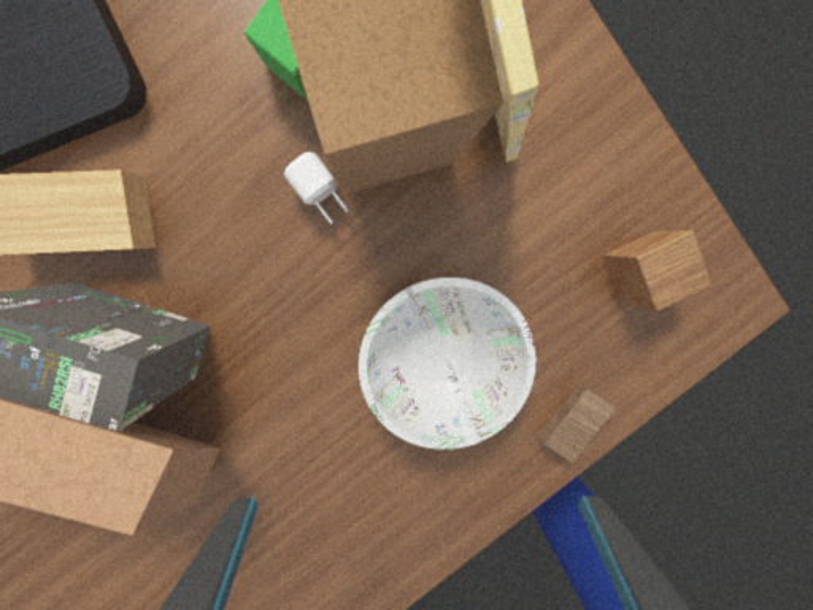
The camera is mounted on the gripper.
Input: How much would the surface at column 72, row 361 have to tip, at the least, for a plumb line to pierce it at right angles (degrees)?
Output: 0
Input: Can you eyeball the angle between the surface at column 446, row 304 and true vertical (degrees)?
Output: 44
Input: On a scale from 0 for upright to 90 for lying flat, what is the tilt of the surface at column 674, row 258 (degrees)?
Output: 90
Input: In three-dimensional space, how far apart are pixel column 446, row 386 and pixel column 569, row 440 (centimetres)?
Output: 10.2
